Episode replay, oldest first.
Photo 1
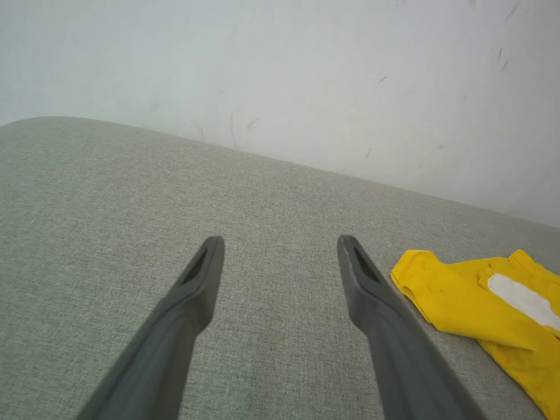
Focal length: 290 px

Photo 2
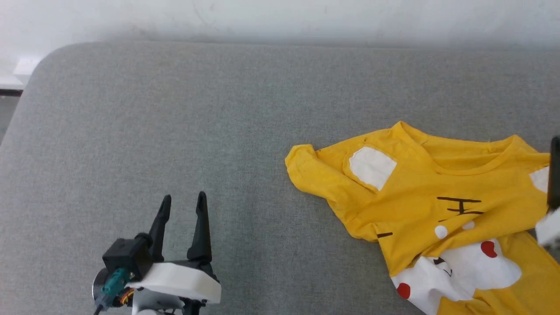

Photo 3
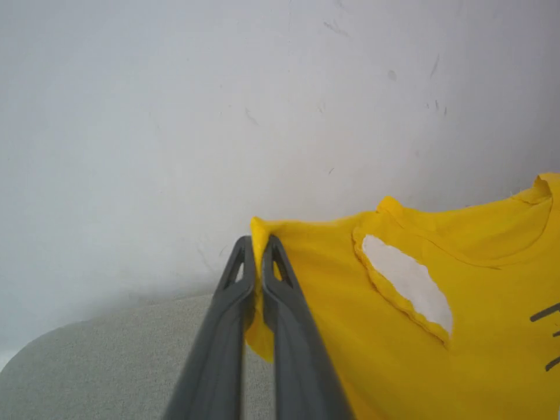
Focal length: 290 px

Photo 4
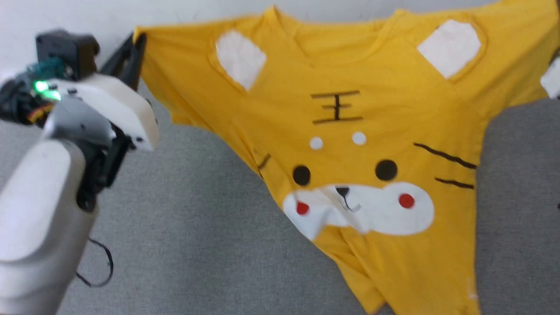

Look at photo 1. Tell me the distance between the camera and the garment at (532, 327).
about 8 inches

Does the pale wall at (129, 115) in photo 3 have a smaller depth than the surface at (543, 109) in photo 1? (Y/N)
Y

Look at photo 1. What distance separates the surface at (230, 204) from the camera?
about 12 inches

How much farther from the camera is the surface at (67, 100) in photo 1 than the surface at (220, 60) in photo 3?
8 inches

